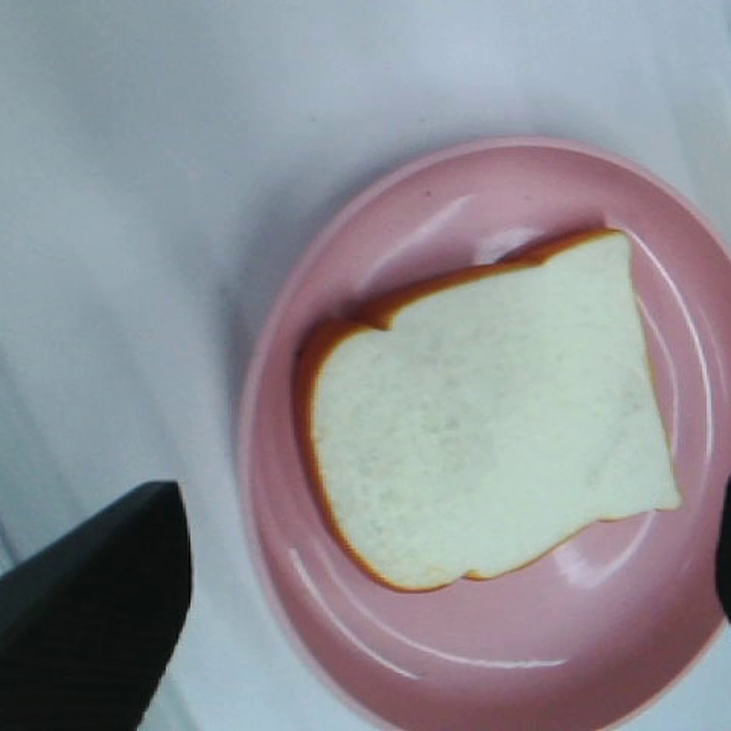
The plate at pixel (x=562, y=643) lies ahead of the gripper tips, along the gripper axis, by 0.130 meters.
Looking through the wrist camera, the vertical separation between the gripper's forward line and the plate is 0.145 meters down.
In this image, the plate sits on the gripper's right.
